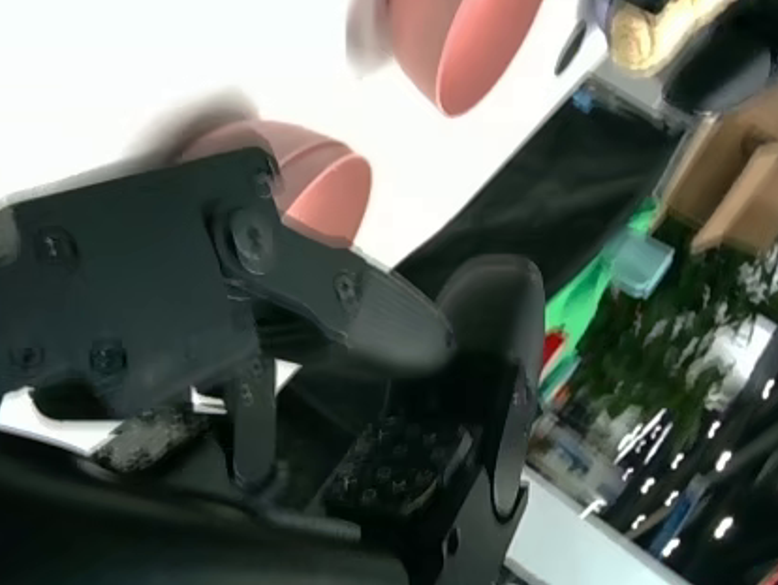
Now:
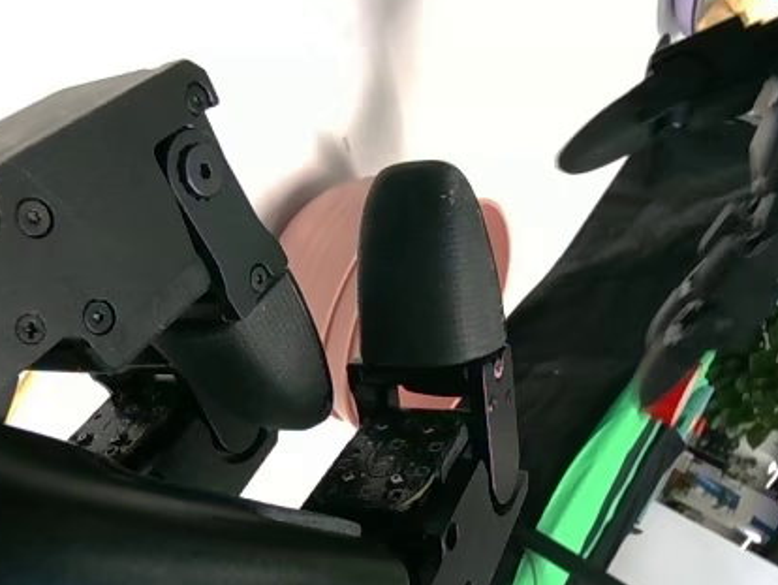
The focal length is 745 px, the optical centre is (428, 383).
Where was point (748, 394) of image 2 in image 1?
[614, 369]
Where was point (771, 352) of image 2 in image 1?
[641, 333]
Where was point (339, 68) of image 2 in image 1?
[263, 11]
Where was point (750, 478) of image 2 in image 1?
[604, 448]
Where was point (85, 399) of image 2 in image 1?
out of view
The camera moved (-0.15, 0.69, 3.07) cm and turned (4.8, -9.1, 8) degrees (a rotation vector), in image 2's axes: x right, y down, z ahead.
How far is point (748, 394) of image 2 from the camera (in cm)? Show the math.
In image 1: (614, 369)
Lens distortion: small
With the camera's turn undone = (614, 369) rotated by (-4.8, 9.1, -8) degrees = (746, 397)
Parallax in y = 397 − 394 = 3 px, too small to triangulate
Estimated depth ≈ 315.3 cm
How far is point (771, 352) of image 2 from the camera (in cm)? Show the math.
In image 1: (641, 333)
Lens distortion: small
With the camera's turn undone = (641, 333) rotated by (-4.8, 9.1, -8) degrees = (769, 355)
Parallax in y = 355 − 352 = 3 px, too small to triangulate
Estimated depth ≈ 314.8 cm
